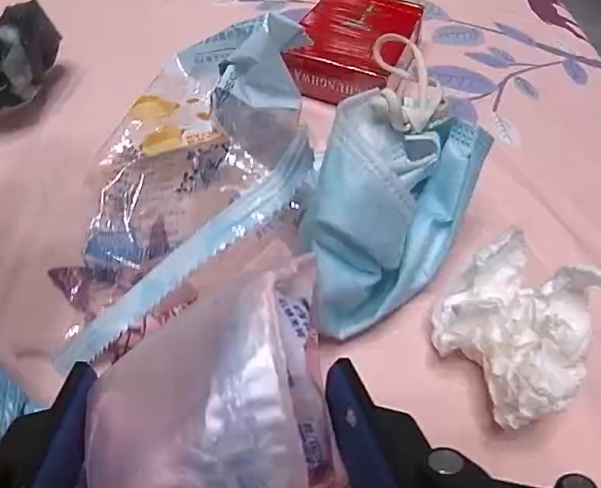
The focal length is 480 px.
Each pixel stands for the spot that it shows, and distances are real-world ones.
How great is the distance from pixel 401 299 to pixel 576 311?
0.185 ft

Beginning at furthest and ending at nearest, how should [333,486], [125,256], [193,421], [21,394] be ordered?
1. [125,256]
2. [21,394]
3. [333,486]
4. [193,421]

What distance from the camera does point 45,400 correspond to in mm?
131

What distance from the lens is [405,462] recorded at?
0.077 metres

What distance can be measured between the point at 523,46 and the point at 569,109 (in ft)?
0.206

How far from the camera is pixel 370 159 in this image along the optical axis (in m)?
0.133

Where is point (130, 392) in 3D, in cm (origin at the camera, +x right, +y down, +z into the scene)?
(-3.4, 3.0, 8.9)

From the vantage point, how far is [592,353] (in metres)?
0.151

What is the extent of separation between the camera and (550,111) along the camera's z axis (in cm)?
23.2

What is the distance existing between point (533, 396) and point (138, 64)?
237mm

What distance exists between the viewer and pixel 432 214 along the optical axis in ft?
0.500

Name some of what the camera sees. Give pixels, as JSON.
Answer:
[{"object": "clear plastic bag", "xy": [217, 429]}, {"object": "torn wrapper", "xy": [178, 181]}]

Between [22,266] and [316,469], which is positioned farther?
[22,266]

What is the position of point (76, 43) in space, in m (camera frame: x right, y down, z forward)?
(-0.133, -0.126, 0.252)

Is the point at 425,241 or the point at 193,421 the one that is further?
the point at 425,241

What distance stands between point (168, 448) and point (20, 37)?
20.5cm

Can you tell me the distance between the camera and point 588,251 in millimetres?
178

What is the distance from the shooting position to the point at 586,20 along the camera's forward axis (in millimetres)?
1260
